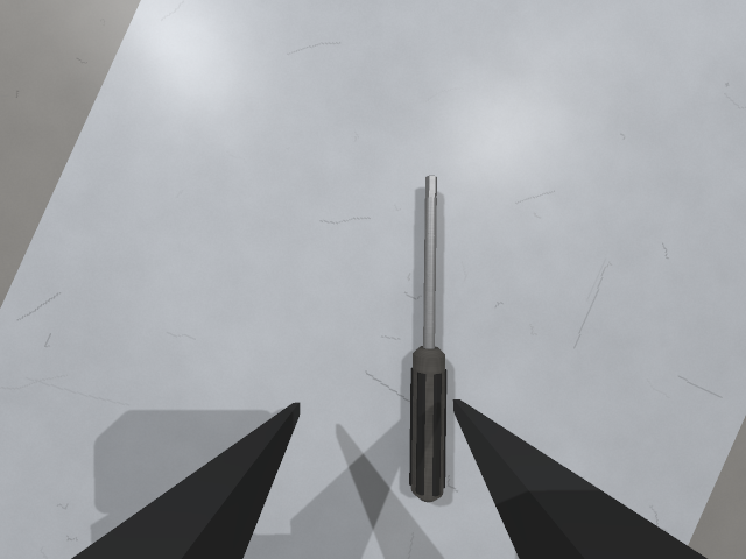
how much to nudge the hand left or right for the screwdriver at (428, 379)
2.3 centimeters right
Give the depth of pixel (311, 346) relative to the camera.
about 15.3 centimeters
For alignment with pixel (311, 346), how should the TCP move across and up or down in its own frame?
3.1 centimeters left, 1.9 centimeters up
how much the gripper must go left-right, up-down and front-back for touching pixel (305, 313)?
3.4 centimeters left, 3.4 centimeters up, 2.4 centimeters forward
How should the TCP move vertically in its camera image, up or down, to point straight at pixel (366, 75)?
up
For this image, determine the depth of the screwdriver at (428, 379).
about 13.9 centimeters
